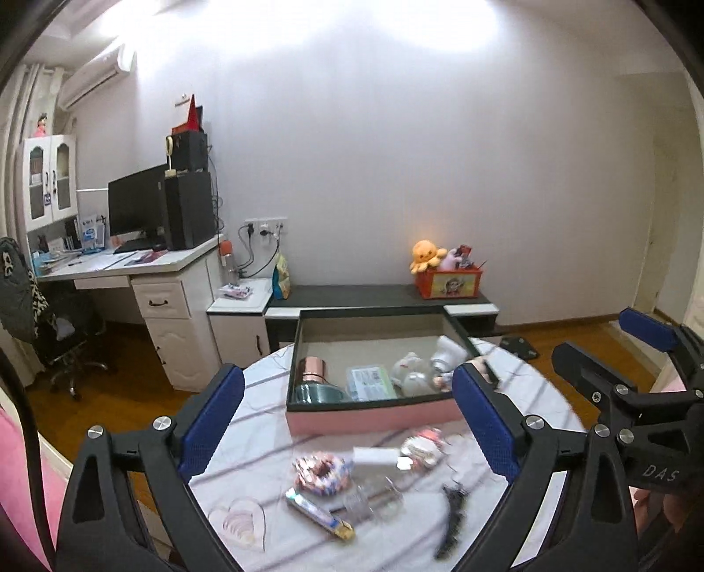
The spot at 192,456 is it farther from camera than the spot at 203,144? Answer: No
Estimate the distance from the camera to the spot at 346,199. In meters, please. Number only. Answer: 1.36
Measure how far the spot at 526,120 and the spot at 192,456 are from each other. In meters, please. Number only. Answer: 1.95
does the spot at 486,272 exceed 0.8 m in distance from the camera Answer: Yes
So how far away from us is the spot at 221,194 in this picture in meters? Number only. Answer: 1.32
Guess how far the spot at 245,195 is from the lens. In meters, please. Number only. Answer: 1.34
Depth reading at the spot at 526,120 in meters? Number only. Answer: 1.15
